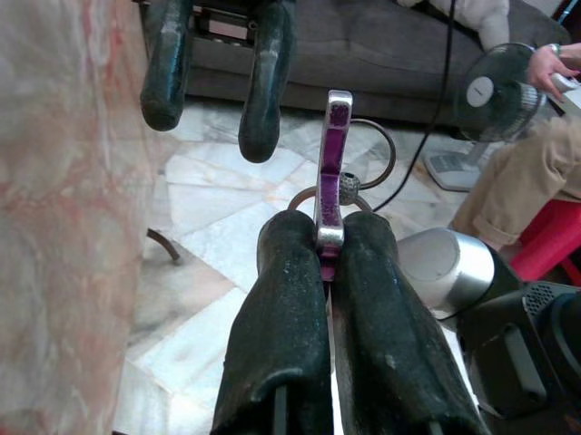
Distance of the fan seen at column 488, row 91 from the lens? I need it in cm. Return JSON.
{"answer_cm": 121.4}

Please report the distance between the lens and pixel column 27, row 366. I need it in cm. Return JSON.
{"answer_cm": 30.6}

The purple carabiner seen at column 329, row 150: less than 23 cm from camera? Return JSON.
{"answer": true}

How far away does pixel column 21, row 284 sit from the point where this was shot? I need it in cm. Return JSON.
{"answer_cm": 30.3}

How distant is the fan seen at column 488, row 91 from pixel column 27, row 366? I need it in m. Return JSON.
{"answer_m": 1.372}

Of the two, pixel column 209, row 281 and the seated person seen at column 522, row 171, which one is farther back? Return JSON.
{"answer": "pixel column 209, row 281"}

